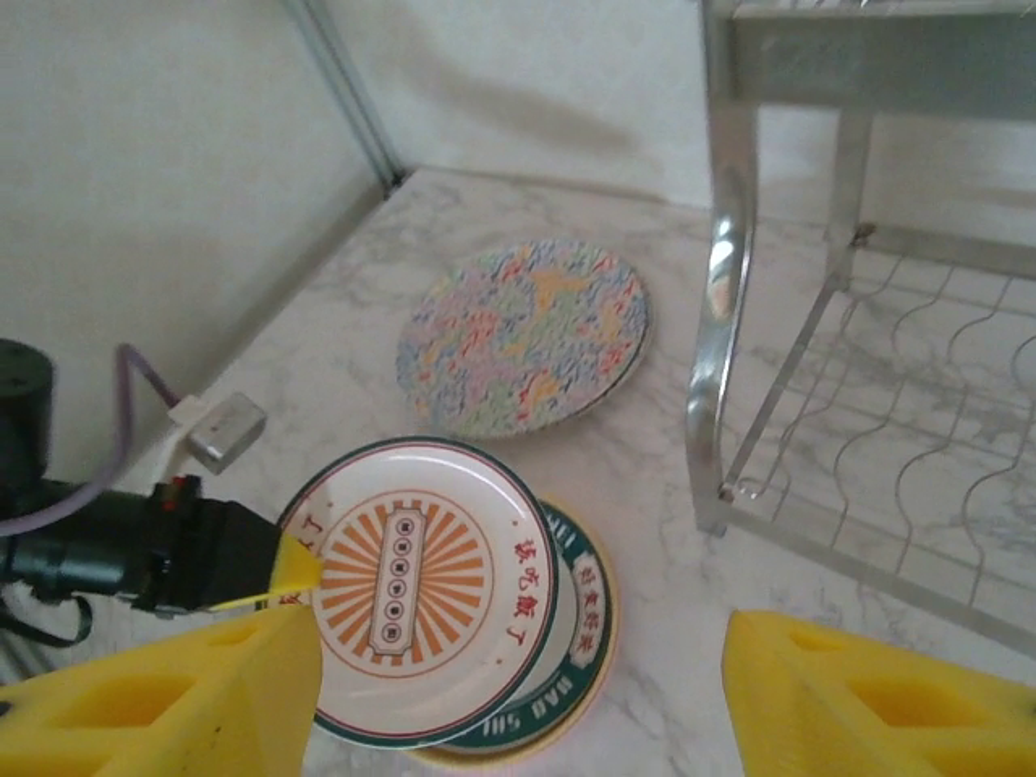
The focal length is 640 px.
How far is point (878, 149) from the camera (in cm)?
52.6
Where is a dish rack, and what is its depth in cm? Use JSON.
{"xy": [883, 462], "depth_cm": 46.3}
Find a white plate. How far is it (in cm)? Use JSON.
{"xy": [433, 602], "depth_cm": 38.2}
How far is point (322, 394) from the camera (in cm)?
68.5
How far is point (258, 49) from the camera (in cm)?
75.9
